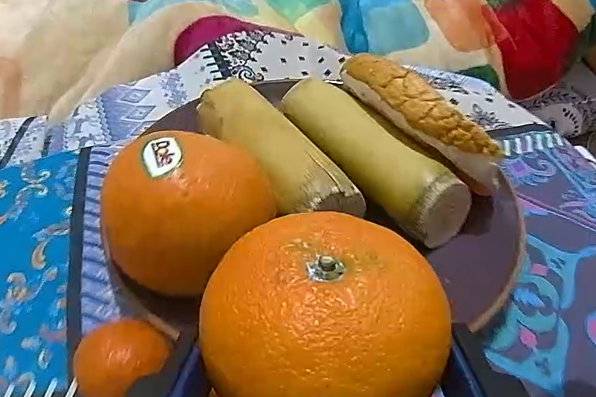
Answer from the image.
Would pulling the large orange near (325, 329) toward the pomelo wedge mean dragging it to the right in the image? yes
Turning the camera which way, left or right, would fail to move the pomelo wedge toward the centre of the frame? left
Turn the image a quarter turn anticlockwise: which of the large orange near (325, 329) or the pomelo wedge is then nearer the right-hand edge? the large orange
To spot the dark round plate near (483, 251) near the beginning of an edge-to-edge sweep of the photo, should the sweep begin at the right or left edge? right
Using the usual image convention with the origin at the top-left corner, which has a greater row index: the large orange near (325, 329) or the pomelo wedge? the large orange
